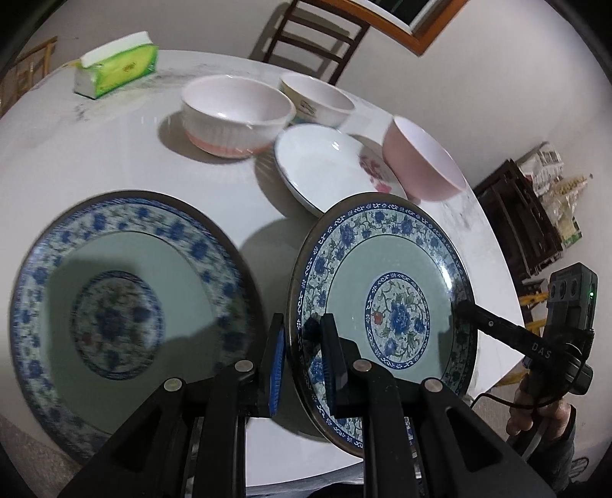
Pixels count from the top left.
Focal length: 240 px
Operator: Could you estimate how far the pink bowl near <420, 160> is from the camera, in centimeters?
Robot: 24.1
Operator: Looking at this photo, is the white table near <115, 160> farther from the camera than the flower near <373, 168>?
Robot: no
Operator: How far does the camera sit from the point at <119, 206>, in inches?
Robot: 5.2
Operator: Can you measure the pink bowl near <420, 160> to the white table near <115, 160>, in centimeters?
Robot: 33.7
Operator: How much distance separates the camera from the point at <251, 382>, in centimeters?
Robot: 7.2
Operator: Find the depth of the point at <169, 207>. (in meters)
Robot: 0.147
